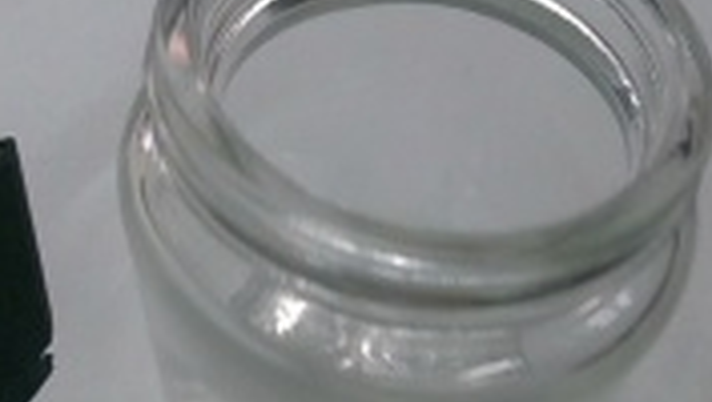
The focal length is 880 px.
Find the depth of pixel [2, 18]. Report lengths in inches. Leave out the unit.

9

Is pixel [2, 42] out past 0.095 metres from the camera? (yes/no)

yes

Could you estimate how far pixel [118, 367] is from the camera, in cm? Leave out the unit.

18

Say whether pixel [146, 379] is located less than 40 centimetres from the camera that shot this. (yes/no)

yes

